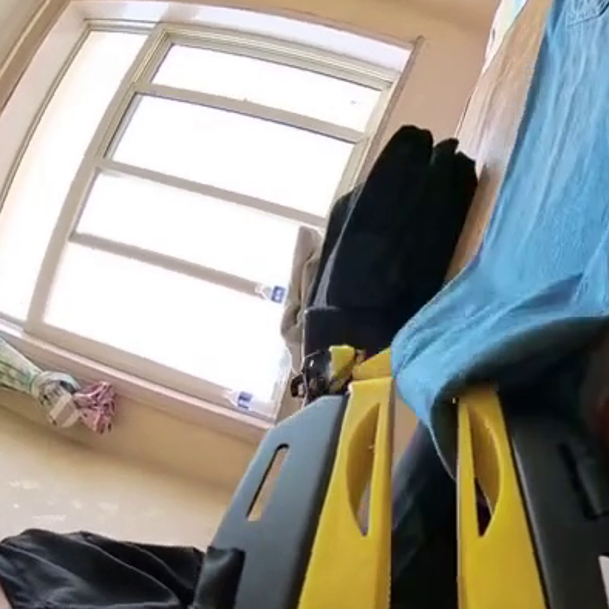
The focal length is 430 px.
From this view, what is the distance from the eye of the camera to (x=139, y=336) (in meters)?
2.142

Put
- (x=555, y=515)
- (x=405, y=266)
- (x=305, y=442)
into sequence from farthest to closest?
(x=405, y=266), (x=305, y=442), (x=555, y=515)

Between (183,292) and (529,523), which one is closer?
(529,523)

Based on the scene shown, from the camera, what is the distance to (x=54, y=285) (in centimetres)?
226.7

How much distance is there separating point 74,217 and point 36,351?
2.414 feet

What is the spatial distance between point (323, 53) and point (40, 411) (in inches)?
90.14

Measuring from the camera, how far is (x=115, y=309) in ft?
7.173

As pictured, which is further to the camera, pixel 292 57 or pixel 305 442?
pixel 292 57

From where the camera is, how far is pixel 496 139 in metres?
0.667

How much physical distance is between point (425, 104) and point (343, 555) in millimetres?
2159

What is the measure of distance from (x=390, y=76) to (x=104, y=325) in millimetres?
1909

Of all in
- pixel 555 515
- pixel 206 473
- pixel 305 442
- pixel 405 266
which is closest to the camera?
pixel 555 515

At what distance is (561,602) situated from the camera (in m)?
0.048

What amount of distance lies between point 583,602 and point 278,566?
0.052m

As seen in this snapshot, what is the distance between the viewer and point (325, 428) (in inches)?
3.88

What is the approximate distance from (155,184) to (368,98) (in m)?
1.190

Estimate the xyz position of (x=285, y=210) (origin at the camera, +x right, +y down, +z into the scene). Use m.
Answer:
(-0.101, -0.452, 2.119)

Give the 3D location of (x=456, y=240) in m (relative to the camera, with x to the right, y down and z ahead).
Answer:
(0.245, -0.112, 0.684)

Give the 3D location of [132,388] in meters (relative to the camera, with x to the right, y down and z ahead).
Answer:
(-0.809, 0.353, 1.938)

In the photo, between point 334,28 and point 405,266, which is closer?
point 405,266

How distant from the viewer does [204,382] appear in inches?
79.53

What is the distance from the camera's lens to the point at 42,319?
2.225 meters

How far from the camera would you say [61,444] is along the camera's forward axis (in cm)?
183.2
